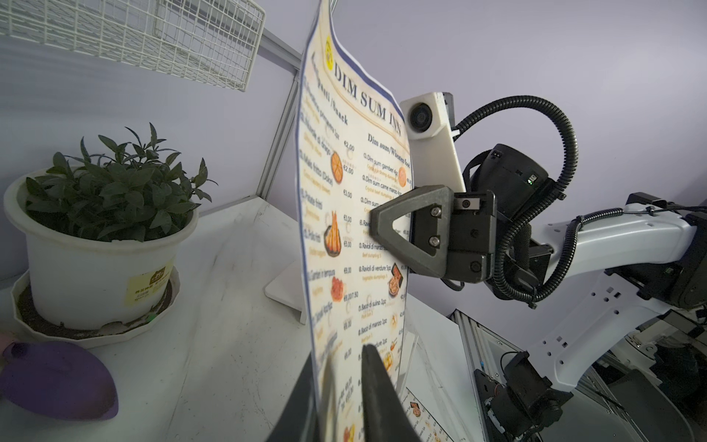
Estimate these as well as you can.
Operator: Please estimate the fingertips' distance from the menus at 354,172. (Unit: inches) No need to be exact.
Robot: Approximately 3 inches.
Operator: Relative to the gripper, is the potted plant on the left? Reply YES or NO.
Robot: YES
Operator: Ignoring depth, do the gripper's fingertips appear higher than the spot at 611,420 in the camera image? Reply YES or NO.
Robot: YES.
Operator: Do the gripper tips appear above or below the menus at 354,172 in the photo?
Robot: In the photo, the gripper tips are below the menus at 354,172.
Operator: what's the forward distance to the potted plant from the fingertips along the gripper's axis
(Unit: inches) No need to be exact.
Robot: 7 inches more.
